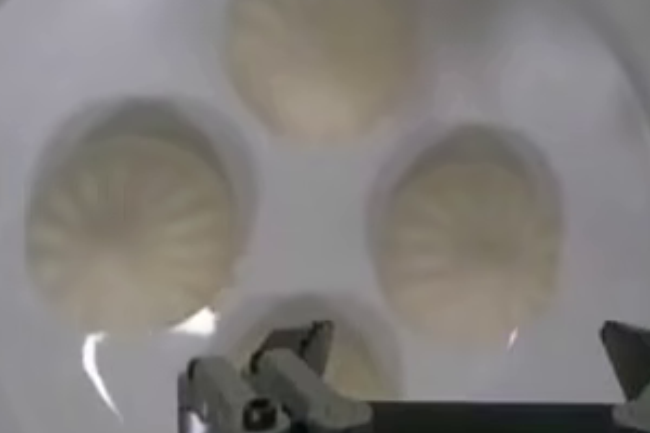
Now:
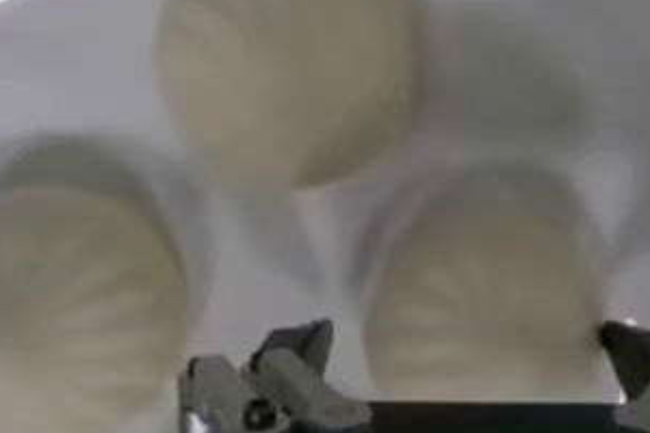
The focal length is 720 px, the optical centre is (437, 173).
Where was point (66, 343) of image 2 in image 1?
[161, 247]
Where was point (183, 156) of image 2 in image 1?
[236, 116]
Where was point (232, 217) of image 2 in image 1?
[273, 164]
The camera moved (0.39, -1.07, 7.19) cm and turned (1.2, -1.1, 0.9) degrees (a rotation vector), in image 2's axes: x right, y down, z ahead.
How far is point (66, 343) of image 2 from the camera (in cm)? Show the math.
In image 1: (161, 247)
Lens distortion: small
Without the rotation = (161, 247) rotated by (-1.2, 1.1, -0.9) degrees = (177, 266)
Shift in x = 177 - 66 = 111 px
Pixels from centre = 177 - 437 = -260 px
Depth = (focal length * move right - pixels from centre * move ahead) / shift = (720 * 0.39 - (-260) * 7.19) / 111 = (280.8 - (-1869.4)) / 111 = 2150.2 / 111 = 19.4 cm
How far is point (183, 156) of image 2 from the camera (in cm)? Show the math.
In image 1: (236, 116)
Lens distortion: small
Without the rotation = (236, 116) rotated by (-1.2, 1.1, -0.9) degrees = (250, 134)
Shift in x = 250 - 183 = 67 px
Pixels from centre = 250 - 437 = -187 px
Depth = (focal length * move right - pixels from centre * move ahead) / shift = (720 * 0.39 - (-187) * 7.19) / 67 = (280.8 - (-1344.53)) / 67 = 1625.33 / 67 = 24.3 cm
